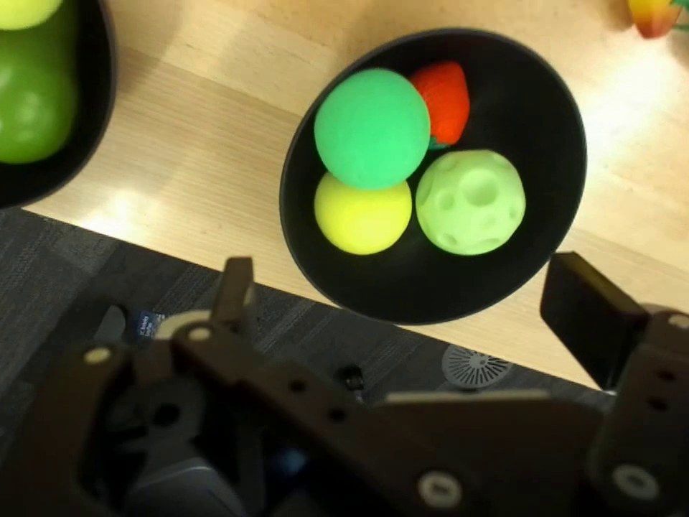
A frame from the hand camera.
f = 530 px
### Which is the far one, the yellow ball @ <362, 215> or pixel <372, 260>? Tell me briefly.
Looking at the yellow ball @ <362, 215> and pixel <372, 260>, the one further back is pixel <372, 260>.

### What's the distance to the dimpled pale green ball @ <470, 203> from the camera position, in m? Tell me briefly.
The depth of the dimpled pale green ball @ <470, 203> is 0.302m.

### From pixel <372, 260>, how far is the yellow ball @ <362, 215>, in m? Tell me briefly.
Taking depth into account, pixel <372, 260> and the yellow ball @ <362, 215> are 0.064m apart.

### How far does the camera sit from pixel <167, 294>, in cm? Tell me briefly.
Along the camera's viewing axis, pixel <167, 294> is 138.9cm out.

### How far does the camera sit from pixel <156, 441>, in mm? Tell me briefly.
The camera sees pixel <156, 441> at a depth of 91mm.

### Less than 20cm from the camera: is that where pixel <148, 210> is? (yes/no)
No.

